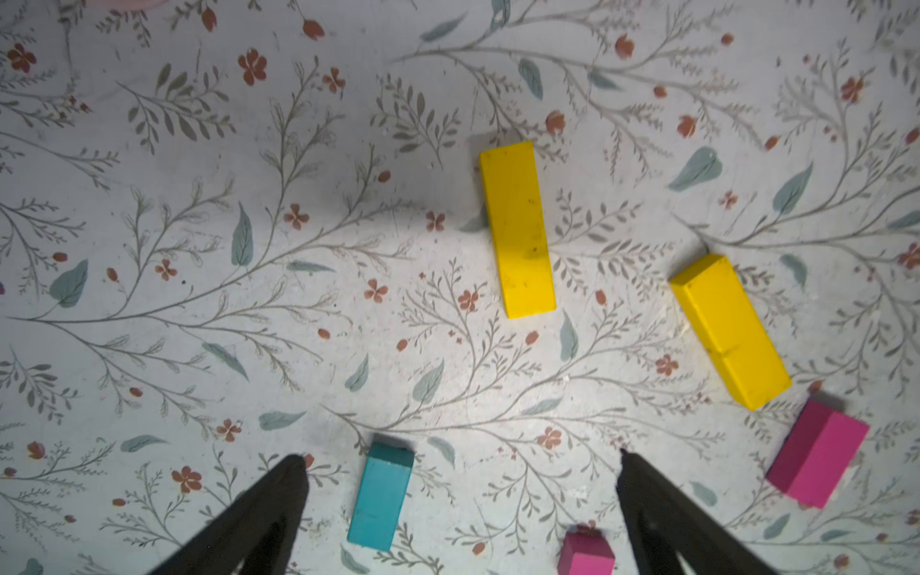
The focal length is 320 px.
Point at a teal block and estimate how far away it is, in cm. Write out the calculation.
Pixel: (381, 497)
Edges: (359, 487), (404, 499)
Size in the image = sqrt((404 - 359)^2 + (499 - 487)^2) = 47 px
True size: about 2.9 cm
Depth = focal length * true size / size in the image = 320 * 2.9 / 47 = 19.7 cm
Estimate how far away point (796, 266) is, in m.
0.198
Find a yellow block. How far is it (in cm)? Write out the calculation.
Pixel: (518, 228)
Edges: (491, 234), (544, 226)
Size in the image = sqrt((544 - 491)^2 + (234 - 226)^2) = 54 px
True size: about 3.0 cm
Depth = focal length * true size / size in the image = 320 * 3.0 / 54 = 17.8 cm
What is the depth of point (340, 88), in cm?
18.0
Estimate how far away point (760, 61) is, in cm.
18.0
